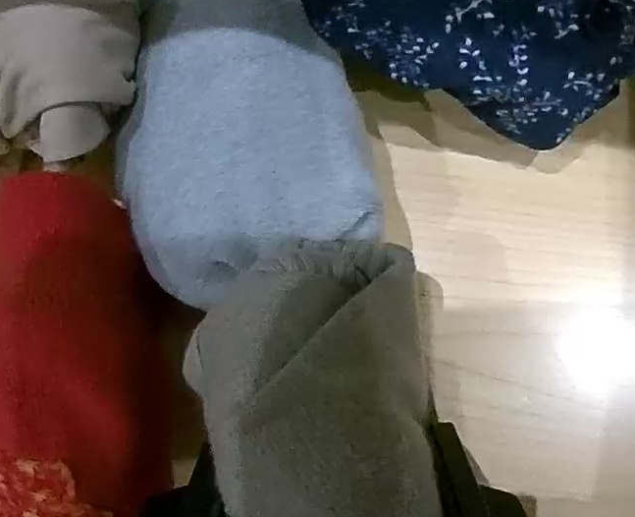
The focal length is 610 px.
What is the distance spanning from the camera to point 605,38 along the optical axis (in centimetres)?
12.2

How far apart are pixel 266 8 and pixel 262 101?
0.078 feet

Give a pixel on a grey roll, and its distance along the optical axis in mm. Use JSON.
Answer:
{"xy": [325, 457], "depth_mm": 88}

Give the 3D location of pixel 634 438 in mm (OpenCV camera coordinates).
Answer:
(84, 47, 140)

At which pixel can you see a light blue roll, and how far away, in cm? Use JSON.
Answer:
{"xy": [237, 133], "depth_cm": 13.1}

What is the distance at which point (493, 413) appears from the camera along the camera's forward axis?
145mm

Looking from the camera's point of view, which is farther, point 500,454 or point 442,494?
point 500,454

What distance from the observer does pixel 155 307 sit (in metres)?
0.15

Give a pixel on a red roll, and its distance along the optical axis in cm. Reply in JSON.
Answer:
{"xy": [50, 398], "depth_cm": 12.3}

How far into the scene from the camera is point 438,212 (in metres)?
0.15

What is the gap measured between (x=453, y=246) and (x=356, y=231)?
0.111 feet

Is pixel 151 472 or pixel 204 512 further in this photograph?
pixel 151 472

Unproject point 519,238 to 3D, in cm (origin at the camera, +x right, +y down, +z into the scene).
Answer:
(5.2, -0.5, 14.9)

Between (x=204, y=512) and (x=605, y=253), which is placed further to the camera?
(x=605, y=253)

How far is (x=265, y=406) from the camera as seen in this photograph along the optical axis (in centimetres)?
9.2

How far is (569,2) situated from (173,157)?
0.10 metres

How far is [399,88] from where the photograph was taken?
0.16 meters

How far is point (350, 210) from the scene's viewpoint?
0.13 metres

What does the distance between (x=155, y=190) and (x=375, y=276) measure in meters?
0.06

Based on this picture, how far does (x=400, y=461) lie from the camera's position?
0.09 meters
